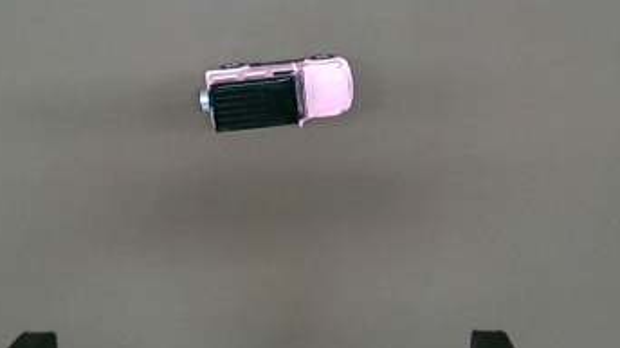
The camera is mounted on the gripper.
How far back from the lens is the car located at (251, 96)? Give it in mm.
581

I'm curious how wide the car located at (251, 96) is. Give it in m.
0.053

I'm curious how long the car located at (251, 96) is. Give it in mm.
131

